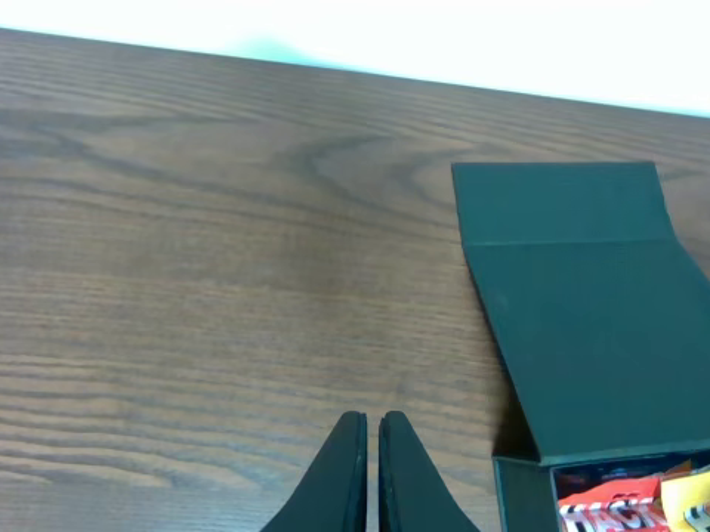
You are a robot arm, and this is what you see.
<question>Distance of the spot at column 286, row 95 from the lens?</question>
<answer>Approximately 0.426 m.</answer>
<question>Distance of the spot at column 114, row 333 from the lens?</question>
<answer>Approximately 0.350 m.</answer>
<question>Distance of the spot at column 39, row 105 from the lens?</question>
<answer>Approximately 0.398 m.</answer>
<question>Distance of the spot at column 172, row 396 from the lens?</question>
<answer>Approximately 0.341 m.</answer>
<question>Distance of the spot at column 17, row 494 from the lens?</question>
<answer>Approximately 0.314 m.</answer>
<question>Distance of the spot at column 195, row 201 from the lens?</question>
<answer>Approximately 0.387 m.</answer>
